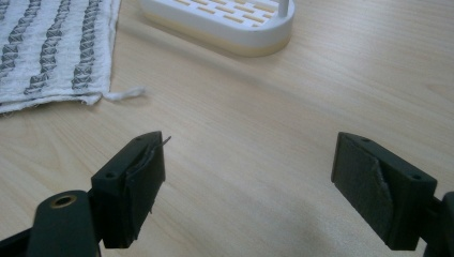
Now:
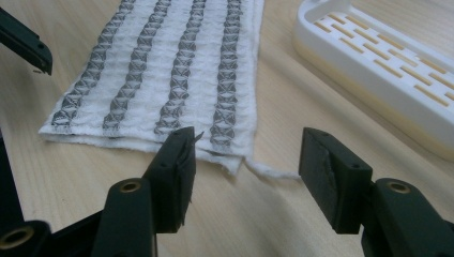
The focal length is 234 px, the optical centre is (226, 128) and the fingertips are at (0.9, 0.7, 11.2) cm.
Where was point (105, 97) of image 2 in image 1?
out of view
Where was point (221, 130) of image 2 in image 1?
[81, 80]
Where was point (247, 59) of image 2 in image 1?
[104, 31]
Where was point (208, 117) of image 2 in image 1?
[70, 74]
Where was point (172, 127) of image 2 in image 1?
[40, 87]
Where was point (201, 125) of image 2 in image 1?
[64, 80]
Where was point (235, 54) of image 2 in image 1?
[93, 29]
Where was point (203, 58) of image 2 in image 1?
[69, 39]
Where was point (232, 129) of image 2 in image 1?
[89, 77]
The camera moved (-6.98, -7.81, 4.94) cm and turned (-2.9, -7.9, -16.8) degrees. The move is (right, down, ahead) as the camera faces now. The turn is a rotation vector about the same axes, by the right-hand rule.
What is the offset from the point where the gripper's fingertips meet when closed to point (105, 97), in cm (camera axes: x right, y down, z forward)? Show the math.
Match in image 1: out of view, so can't triangulate
Depth ~ 16.3 cm
Right of the camera = (x - centre x) * depth / focal length = (105 - 226) * 16.3 / 234 = -8.4 cm
Down from the camera = (y - centre y) * depth / focal length = (97 - 128) * 16.3 / 234 = -2.2 cm
From the fingertips = (right, down, depth) - fingertips = (-8.4, -2.2, 16.3) - (0.9, 0.7, 11.2) = (-9.3, -2.9, 5.1) cm
Between the fingers? no
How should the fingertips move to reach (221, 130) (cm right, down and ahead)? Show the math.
Match in image 1: (81, 80)
Lens distortion: small
Without the rotation = (81, 80) rotated by (2.9, 7.9, 16.8) degrees = (140, 38)
Parallax in y = 38 - 130 = -92 px
Pixels from centre = 38 - 128 = -90 px
Depth = (focal length * move down - pixels from centre * move ahead) / parallax = (234 * (-7.81) - (-90) * 4.94) / (-92) = (-1827.54 - (-444.6)) / (-92) = -1382.94 / (-92) = 15.0 cm
Right of the camera = (x - centre x) * depth / focal length = (221 - 226) * 15.0 / 234 = -0.3 cm
Down from the camera = (y - centre y) * depth / focal length = (130 - 128) * 15.0 / 234 = 0.1 cm
From the fingertips = (right, down, depth) - fingertips = (-0.3, 0.1, 15.0) - (0.9, 0.7, 11.2) = (-1.2, -0.6, 3.8) cm
Between the fingers? no
